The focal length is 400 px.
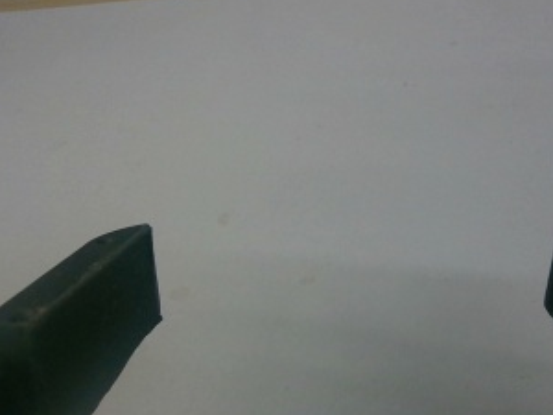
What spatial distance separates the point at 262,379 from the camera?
0.15 meters

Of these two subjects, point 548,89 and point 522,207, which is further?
point 548,89

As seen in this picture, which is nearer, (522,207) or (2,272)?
(522,207)

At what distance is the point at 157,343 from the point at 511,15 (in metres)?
0.30

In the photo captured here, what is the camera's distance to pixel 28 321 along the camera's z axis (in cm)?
6.1

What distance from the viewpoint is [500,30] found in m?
0.25

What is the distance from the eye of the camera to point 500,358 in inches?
5.19

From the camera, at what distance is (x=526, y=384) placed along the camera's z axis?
125mm

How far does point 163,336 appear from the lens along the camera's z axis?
173mm

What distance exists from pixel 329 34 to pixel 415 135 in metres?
0.14

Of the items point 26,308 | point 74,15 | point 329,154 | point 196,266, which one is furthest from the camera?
point 74,15

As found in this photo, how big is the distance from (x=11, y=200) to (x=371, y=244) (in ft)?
0.75

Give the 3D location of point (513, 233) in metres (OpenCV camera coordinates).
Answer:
(0.100, 0.011, 0.161)

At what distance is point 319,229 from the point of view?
7.40 inches

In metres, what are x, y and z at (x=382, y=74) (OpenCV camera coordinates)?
(0.069, -0.086, 0.254)

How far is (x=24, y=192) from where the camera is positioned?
0.27m

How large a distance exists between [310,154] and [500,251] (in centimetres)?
10.9

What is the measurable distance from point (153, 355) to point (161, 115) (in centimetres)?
17.6

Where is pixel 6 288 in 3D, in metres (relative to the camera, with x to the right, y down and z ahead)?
(-0.137, 0.041, 0.216)

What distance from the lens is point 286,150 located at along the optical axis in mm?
230

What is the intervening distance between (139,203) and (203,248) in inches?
2.26

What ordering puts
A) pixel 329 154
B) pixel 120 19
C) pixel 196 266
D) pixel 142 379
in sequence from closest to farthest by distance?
pixel 142 379 < pixel 196 266 < pixel 329 154 < pixel 120 19
